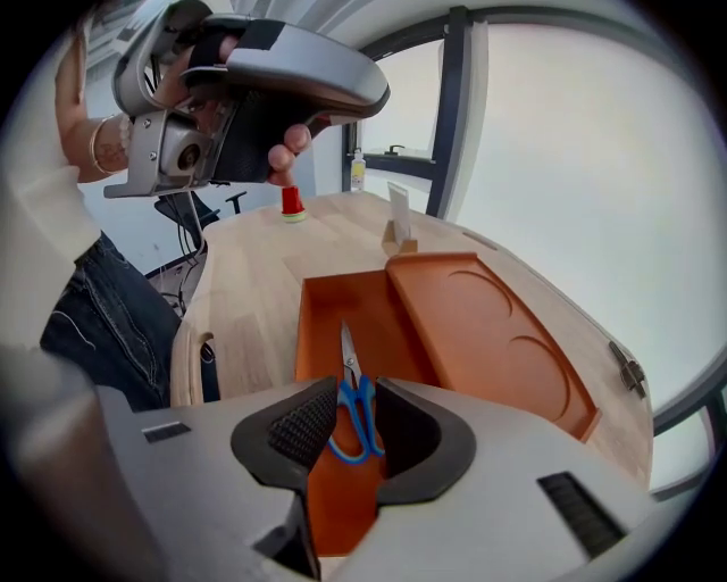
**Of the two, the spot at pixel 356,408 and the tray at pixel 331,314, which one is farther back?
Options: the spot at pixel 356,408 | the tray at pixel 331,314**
the tray at pixel 331,314

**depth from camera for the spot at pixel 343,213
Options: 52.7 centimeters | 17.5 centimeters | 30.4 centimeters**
52.7 centimeters

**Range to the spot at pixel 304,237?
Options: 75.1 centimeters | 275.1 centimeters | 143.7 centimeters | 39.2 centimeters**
39.2 centimeters

